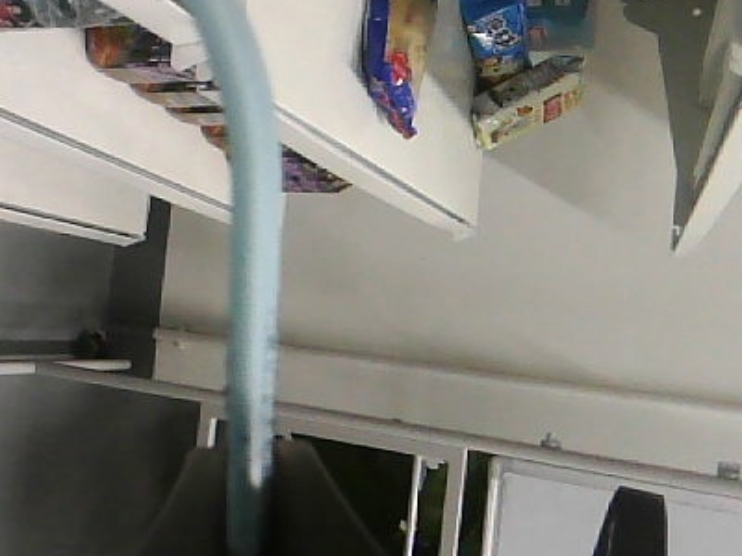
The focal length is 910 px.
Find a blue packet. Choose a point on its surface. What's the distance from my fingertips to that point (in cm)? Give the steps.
Where the fingertips would meet: at (247, 505), depth: about 12.0 cm
Blue packet: at (496, 10), depth: about 111.6 cm
Forward = object depth - fingertip depth = 111.6 - 12.0 = 99.6 cm
Right of the fingertips: about 30.5 cm
Down from the fingertips: about -35.6 cm
Distance = sqrt(forward^2 + right^2 + down^2) = sqrt(99.6^2 + 30.5^2 + (-35.6)^2) = 110.1 cm
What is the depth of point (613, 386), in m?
1.423
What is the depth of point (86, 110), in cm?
93.2
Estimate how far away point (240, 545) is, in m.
0.100
